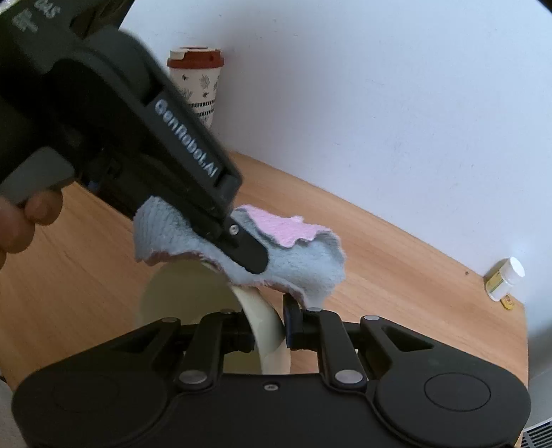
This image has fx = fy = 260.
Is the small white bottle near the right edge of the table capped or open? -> The small white bottle has its cap on.
Distance of the surface at (419, 236) from the lens? [cm] Number only. -> 38.5
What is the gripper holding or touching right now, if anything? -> The gripper at the bottom is gripping the rim of a pale, bowl-like container.
how far apart the table @ (398, 263) and the surface at (419, 236)
[cm] Number only. -> 5.8
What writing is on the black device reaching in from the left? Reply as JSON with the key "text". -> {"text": "GenRobot.AI"}
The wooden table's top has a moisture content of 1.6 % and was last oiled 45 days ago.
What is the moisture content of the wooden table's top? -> The moisture content of the table's top is 1.6 %.
Depth of the table @ (398, 263) from the viewer? [cm] Number only. -> 39.3
